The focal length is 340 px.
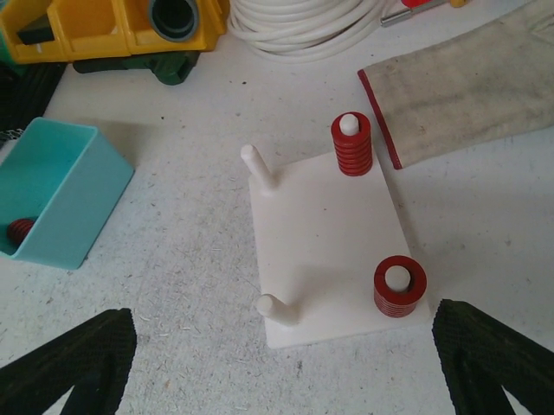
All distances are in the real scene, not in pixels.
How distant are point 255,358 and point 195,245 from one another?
12.1cm

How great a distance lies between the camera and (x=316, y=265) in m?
0.270

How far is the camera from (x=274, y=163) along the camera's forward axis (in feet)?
1.126

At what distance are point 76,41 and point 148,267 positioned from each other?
37.2 centimetres

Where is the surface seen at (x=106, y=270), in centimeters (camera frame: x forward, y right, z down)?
(34.4, -17.4, 6.6)

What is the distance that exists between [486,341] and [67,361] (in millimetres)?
87

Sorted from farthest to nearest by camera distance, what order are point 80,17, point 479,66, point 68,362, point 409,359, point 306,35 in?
point 80,17
point 306,35
point 479,66
point 409,359
point 68,362

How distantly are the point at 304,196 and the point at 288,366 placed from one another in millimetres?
141

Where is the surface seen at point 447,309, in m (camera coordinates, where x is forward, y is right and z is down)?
(0.086, 0.045, 0.027)

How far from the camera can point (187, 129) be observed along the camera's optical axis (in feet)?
1.321

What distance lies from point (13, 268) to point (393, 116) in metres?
0.443

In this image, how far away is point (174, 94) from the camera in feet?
1.437

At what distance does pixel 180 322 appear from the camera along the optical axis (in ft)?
0.971

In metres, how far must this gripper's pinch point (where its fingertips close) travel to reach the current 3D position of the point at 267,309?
0.119

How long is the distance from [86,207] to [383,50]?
1.174 feet

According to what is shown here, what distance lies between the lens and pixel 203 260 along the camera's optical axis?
1.040ft

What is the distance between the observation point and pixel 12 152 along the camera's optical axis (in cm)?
36.3

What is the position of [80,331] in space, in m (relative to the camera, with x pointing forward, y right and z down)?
(0.076, -0.044, 0.029)

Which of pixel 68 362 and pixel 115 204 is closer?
pixel 68 362

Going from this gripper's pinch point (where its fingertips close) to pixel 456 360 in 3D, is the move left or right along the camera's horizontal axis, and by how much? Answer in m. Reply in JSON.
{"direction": "right", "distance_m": 0.044}

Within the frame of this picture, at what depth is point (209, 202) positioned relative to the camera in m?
0.345

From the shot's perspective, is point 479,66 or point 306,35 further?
point 306,35

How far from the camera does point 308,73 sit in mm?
387

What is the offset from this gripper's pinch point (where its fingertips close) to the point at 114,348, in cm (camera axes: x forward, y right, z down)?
(-1.0, -4.2, 0.4)

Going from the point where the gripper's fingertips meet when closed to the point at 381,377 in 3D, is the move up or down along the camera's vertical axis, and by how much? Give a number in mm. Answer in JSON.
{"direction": "down", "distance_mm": 88}

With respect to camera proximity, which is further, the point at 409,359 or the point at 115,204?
the point at 115,204

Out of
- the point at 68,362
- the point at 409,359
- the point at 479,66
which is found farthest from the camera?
the point at 479,66
